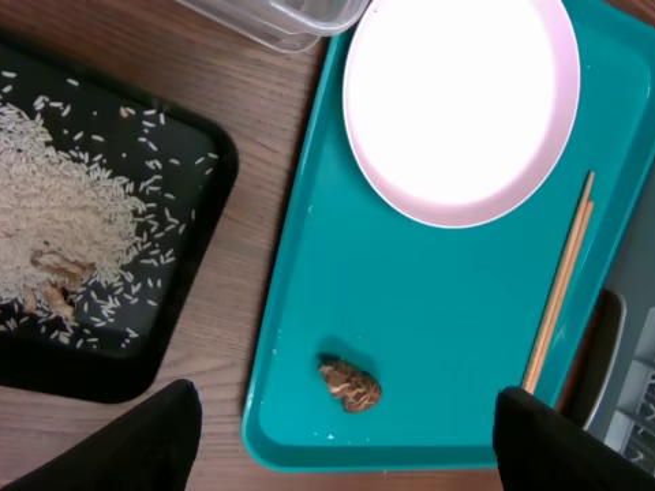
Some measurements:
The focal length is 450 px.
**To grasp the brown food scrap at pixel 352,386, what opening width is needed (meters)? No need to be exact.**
Approximately 0.03m

